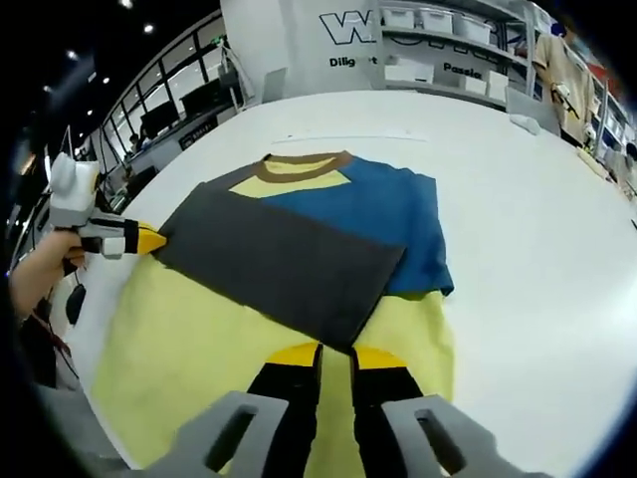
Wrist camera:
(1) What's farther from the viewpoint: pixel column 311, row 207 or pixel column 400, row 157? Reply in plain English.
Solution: Of the pair pixel column 311, row 207 and pixel column 400, row 157, the one farther out is pixel column 400, row 157.
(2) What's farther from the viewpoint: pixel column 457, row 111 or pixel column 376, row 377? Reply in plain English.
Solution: Of the pair pixel column 457, row 111 and pixel column 376, row 377, the one farther out is pixel column 457, row 111.
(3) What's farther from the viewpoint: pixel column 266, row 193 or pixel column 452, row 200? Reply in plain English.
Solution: Of the pair pixel column 266, row 193 and pixel column 452, row 200, the one farther out is pixel column 266, row 193.
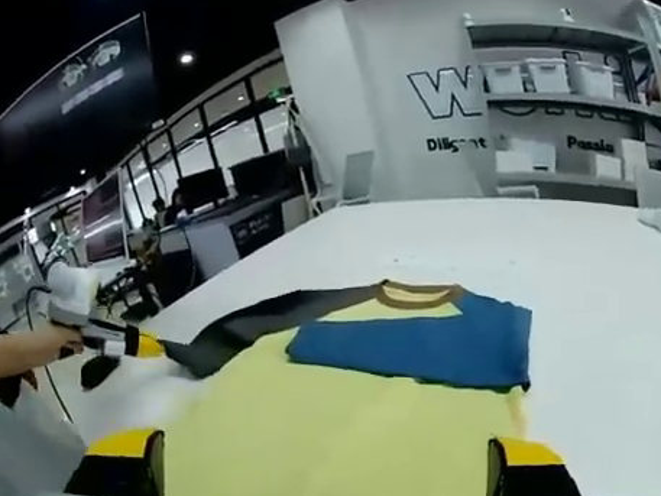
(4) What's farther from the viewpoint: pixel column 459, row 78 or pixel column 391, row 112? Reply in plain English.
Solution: Of the pair pixel column 459, row 78 and pixel column 391, row 112, the one farther out is pixel column 391, row 112.
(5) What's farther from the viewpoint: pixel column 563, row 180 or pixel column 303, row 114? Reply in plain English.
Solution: Of the pair pixel column 563, row 180 and pixel column 303, row 114, the one farther out is pixel column 303, row 114.
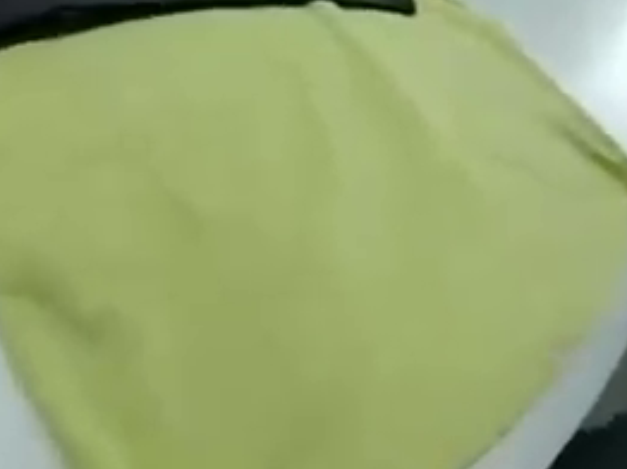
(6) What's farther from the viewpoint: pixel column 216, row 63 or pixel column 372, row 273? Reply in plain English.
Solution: Of the pair pixel column 216, row 63 and pixel column 372, row 273, the one farther out is pixel column 216, row 63.
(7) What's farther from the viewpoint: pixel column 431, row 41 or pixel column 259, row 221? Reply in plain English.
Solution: Of the pair pixel column 431, row 41 and pixel column 259, row 221, the one farther out is pixel column 431, row 41.
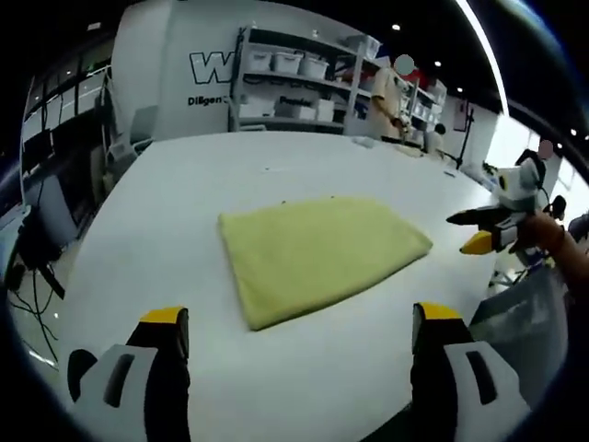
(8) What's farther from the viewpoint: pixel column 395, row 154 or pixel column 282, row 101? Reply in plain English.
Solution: Of the pair pixel column 395, row 154 and pixel column 282, row 101, the one farther out is pixel column 282, row 101.
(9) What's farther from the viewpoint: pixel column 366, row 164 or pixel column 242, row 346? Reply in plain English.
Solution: Of the pair pixel column 366, row 164 and pixel column 242, row 346, the one farther out is pixel column 366, row 164.
